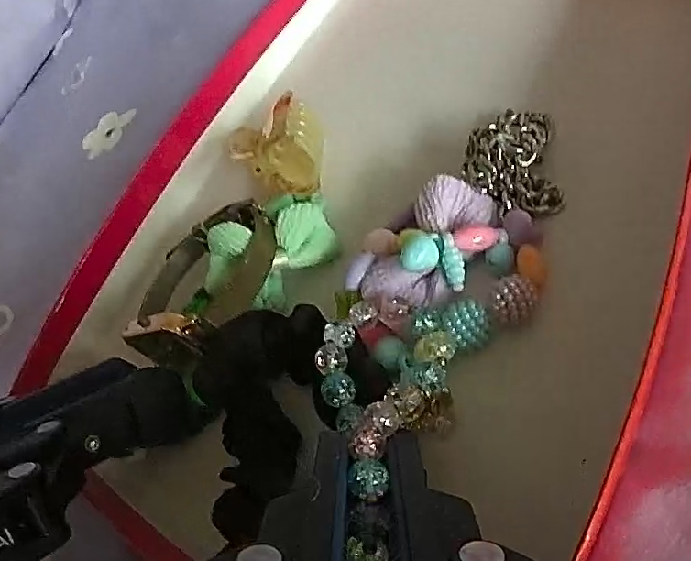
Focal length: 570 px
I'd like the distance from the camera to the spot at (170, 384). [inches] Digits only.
6.4
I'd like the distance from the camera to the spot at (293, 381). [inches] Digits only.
6.3
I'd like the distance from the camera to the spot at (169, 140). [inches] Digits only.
9.5
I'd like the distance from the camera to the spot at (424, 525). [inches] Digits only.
3.4
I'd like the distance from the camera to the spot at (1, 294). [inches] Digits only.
11.5
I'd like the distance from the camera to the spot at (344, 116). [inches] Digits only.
9.0
